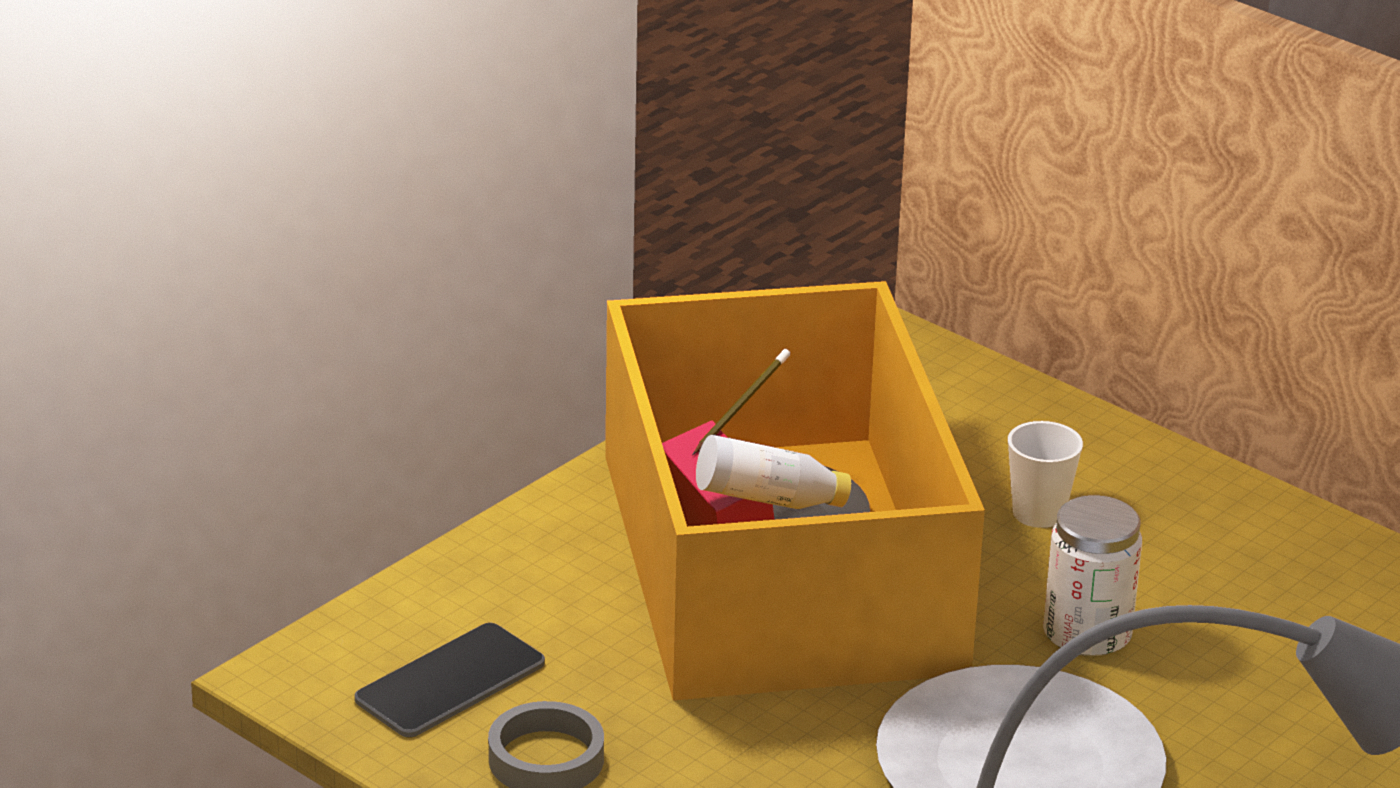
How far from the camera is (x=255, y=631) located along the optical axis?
3.547 m

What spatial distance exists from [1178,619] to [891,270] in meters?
2.518

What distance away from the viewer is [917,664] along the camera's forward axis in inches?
118.42

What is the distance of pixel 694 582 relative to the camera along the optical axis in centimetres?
292.1

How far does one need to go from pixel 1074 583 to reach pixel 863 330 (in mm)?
375

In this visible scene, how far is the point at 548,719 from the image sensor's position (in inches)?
115.60

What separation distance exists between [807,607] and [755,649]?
0.058m

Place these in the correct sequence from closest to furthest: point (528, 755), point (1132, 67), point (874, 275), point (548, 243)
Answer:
1. point (528, 755)
2. point (1132, 67)
3. point (548, 243)
4. point (874, 275)

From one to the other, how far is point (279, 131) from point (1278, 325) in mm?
956

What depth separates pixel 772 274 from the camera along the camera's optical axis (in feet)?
16.634

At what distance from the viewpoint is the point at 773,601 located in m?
2.946

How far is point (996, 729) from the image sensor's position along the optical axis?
9.687 ft

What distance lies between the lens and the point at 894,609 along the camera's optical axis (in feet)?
9.752

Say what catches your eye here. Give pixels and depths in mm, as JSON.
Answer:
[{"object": "cup", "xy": [1042, 470], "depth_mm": 3172}, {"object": "bottle", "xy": [768, 475], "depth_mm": 3030}]

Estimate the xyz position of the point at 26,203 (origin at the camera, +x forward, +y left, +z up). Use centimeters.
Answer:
(308.3, 58.9, 16.7)

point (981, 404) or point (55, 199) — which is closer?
point (55, 199)

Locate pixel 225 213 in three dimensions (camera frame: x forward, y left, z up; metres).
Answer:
(3.283, 0.442, 0.168)

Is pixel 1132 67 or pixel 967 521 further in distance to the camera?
pixel 1132 67
